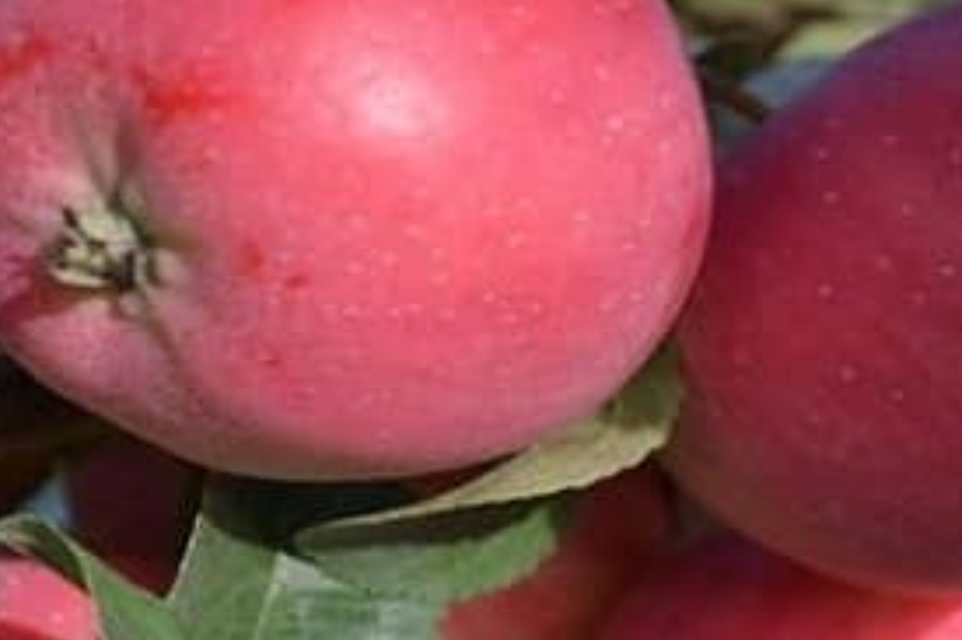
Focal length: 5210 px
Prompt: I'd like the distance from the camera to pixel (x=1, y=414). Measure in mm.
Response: 436 mm

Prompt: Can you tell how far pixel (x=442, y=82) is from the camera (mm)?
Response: 405 mm

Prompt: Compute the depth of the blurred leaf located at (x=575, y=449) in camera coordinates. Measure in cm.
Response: 44.3 cm

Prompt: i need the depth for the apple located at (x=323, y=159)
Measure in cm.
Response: 40.3 cm

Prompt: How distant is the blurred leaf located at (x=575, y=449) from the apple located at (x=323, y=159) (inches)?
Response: 2.0 in

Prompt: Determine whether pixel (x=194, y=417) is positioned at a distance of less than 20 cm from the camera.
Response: no

